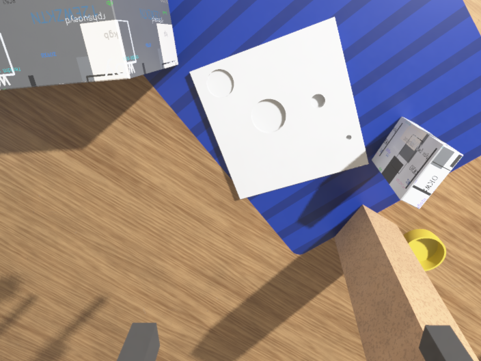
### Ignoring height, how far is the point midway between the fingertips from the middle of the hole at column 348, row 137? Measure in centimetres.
approx. 8cm

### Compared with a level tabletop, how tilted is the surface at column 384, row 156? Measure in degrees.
approx. 90 degrees

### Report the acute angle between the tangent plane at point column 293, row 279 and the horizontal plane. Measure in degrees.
approx. 0 degrees

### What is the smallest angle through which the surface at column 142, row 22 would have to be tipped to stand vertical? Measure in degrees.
approx. 0 degrees

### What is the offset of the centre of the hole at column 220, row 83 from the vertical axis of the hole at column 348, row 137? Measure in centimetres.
approx. 15cm

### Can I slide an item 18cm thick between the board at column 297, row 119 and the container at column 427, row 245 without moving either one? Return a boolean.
false

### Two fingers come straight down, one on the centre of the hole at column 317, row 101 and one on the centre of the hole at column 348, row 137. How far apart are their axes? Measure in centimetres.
approx. 5cm

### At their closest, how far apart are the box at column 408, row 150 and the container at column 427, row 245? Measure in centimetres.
approx. 9cm

